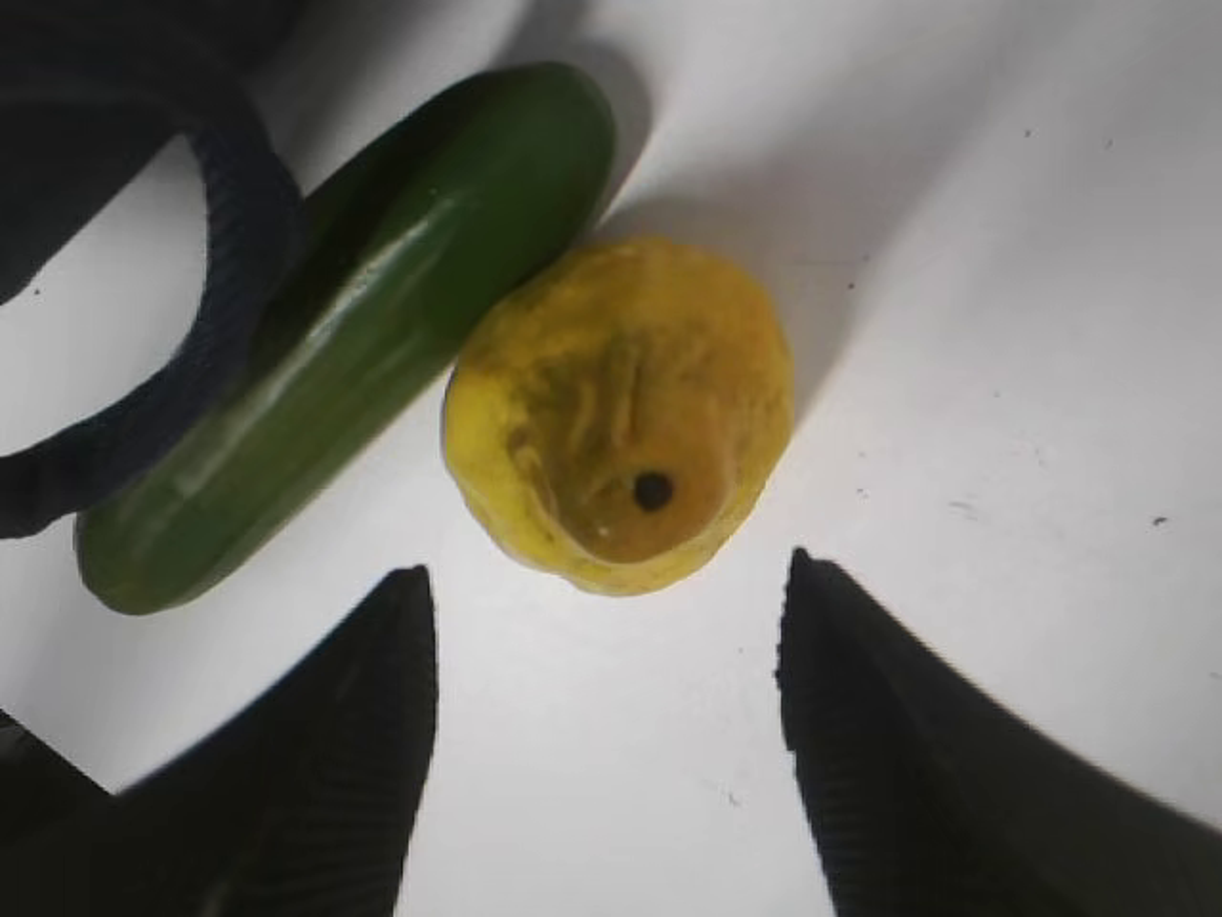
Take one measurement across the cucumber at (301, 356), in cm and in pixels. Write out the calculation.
True span ≈ 16.6 cm
Endpoints: (81, 573), (588, 76)
Span in pixels = √((588 - 81)² + (573 - 76)²) = 710 px
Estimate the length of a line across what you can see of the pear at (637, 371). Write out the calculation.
True span ≈ 7.2 cm
Endpoints: (539, 568), (698, 249)
Span in pixels = √((698 - 539)² + (568 - 249)²) = 356 px
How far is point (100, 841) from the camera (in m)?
0.065
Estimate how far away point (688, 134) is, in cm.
20.6
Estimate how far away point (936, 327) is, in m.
0.203
